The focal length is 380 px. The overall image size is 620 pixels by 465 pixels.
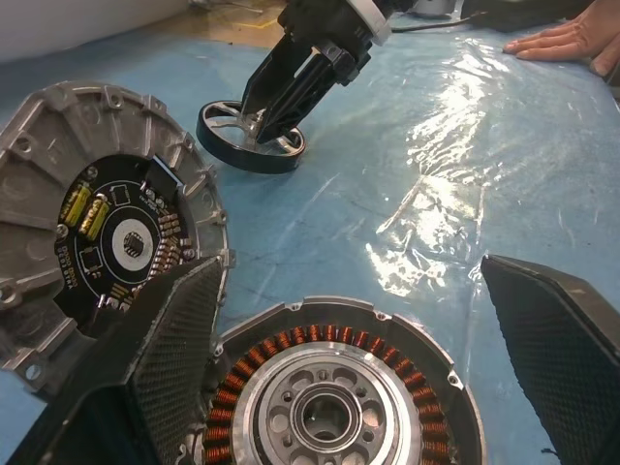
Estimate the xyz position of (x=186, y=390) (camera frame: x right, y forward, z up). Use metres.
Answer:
(-0.025, 0.077, -0.031)

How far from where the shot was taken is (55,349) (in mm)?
83

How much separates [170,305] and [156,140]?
0.238 feet

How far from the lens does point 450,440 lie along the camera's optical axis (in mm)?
117

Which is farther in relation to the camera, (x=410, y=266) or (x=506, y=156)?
(x=506, y=156)

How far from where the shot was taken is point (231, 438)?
116 millimetres

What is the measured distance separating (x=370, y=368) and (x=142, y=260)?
8.3cm

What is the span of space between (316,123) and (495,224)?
18.5 centimetres

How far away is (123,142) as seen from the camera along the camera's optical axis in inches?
4.31

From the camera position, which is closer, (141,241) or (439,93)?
(141,241)

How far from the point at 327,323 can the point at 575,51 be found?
0.545 metres

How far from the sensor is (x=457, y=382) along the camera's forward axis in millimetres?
124

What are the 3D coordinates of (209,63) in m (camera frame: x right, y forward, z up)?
(-0.130, 0.491, 0.222)

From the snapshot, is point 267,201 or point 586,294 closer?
point 586,294

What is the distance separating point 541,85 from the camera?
436 millimetres

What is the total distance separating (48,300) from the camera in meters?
0.084

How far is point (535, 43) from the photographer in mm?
512
